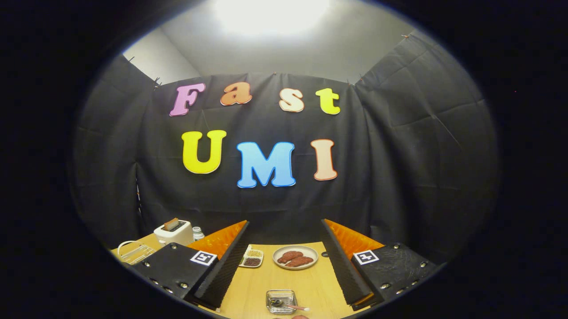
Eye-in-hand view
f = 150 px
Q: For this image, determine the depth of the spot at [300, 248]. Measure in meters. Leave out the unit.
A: 0.60
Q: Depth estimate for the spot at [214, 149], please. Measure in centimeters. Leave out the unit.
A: 78
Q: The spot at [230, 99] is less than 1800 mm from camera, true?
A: yes
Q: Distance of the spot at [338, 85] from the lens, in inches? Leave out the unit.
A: 39
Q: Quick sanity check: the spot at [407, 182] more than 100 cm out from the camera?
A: no
